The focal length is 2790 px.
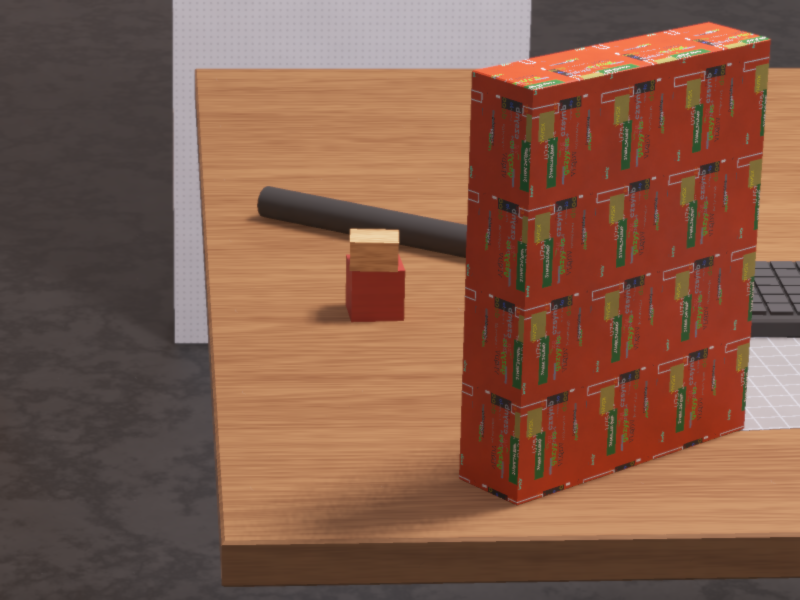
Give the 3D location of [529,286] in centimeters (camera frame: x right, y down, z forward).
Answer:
(7.5, -0.8, 162.5)

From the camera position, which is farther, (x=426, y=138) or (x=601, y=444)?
(x=426, y=138)

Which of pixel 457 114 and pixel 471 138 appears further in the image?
pixel 457 114

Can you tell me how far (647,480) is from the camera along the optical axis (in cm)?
171.2

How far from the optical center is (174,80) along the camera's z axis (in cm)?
365.4

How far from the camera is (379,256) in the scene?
1.955 m

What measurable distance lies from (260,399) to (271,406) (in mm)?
14

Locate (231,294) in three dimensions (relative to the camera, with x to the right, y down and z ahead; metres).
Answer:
(-0.122, -0.004, 2.020)

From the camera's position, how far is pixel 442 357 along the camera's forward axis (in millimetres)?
1907

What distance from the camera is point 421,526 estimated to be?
163.9cm

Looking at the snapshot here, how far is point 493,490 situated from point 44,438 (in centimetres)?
184.3

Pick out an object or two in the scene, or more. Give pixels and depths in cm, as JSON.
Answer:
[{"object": "block", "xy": [374, 250], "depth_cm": 195.3}]

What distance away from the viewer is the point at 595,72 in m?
1.621

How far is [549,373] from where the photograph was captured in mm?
1656

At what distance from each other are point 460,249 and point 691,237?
0.410 m

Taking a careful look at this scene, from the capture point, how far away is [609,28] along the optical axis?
5.531 meters

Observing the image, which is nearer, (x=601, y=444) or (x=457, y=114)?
(x=601, y=444)

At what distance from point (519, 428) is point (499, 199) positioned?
0.453 feet
